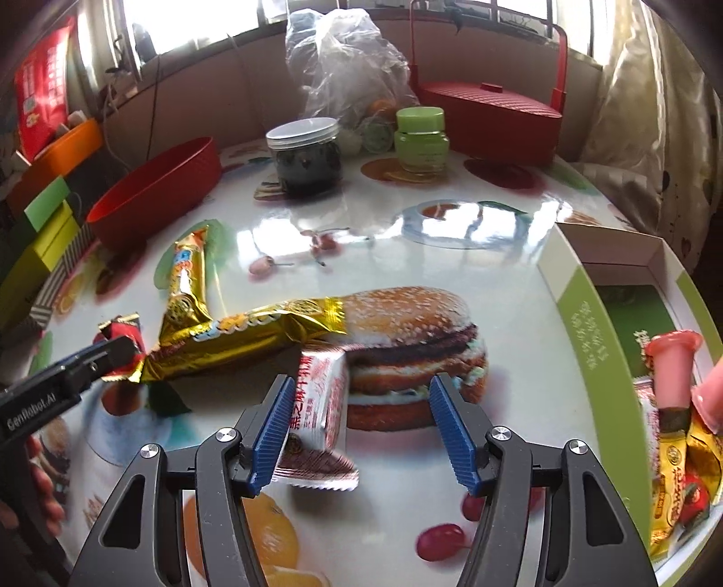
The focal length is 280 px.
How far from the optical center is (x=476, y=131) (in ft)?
0.847

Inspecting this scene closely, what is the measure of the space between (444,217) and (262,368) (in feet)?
0.559

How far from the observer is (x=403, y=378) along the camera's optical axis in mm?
130

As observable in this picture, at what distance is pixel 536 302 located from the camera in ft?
0.484

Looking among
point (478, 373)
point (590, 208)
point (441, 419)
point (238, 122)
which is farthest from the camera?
point (238, 122)

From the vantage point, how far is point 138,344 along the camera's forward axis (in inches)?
5.76

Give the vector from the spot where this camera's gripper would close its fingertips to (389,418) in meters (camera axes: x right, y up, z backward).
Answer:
(0.012, -0.014, 0.011)

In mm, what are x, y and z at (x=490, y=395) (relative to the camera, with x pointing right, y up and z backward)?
(62, -43, -119)

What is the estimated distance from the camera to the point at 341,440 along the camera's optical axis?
0.103 m

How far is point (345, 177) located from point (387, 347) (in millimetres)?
197

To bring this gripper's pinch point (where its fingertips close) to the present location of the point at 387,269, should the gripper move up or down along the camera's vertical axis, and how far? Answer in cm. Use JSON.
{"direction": "up", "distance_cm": 6.1}

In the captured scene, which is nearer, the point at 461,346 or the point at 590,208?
the point at 461,346

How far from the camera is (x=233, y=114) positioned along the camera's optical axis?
1.245ft

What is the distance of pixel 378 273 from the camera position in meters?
0.173

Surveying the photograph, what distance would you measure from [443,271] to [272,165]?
265mm

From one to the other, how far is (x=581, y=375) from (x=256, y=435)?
6.27 inches

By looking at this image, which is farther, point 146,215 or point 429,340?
point 146,215

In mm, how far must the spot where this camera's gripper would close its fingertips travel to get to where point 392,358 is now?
20

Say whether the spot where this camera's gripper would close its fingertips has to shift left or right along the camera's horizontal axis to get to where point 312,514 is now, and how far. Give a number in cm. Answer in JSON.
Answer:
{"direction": "left", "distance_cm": 2.2}

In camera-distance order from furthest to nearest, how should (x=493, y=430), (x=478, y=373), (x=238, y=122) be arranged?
(x=238, y=122)
(x=478, y=373)
(x=493, y=430)

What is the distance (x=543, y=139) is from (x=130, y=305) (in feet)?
1.581

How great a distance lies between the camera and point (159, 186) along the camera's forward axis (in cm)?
22.0

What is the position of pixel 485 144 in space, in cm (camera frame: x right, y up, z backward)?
(14.9, 19.3, -26.4)

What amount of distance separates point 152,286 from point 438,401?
238 mm

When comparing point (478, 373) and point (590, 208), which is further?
point (590, 208)

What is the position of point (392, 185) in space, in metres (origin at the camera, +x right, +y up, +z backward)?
(0.029, 0.114, -0.241)

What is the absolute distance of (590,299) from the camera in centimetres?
10.8
